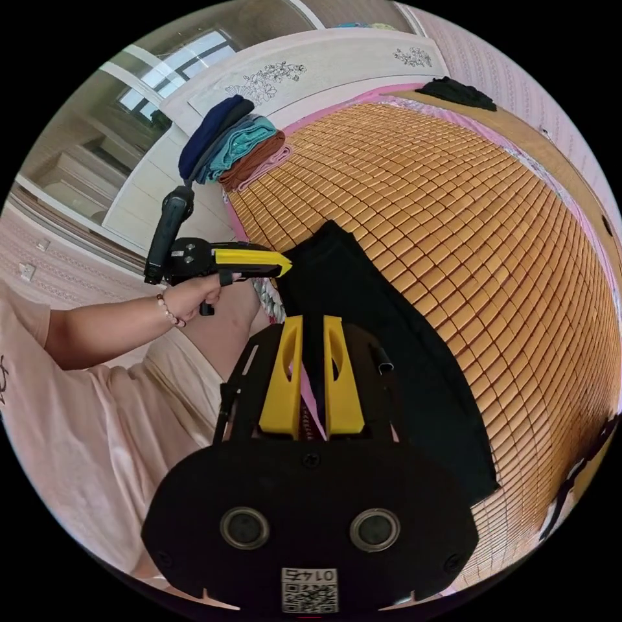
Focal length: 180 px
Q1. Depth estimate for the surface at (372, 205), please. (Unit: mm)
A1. I'd say 285 millimetres.

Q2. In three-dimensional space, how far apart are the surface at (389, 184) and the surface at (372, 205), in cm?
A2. approx 7.4 centimetres

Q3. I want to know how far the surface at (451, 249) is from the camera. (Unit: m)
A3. Roughly 0.219 metres from the viewpoint.

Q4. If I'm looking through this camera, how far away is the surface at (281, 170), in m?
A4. Approximately 0.436 metres.

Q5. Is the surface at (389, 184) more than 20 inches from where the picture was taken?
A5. nope

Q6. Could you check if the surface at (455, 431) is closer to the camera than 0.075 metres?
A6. nope

